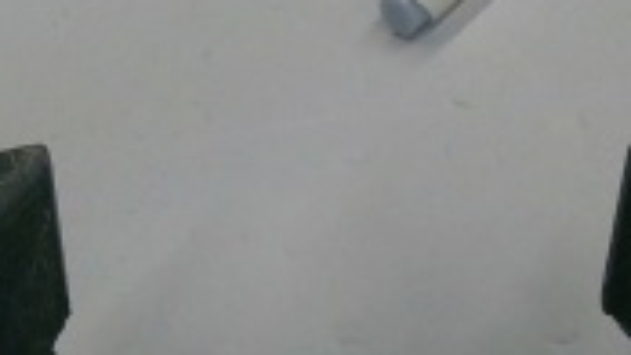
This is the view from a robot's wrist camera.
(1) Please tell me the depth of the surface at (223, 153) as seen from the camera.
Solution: Approximately 17.2 cm.
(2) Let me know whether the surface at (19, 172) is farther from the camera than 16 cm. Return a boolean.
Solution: False
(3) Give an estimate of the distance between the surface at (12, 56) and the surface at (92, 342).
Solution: Straight line: 9.4 cm.
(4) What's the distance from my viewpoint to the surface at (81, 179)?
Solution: The camera is 17.5 cm from the surface at (81, 179).
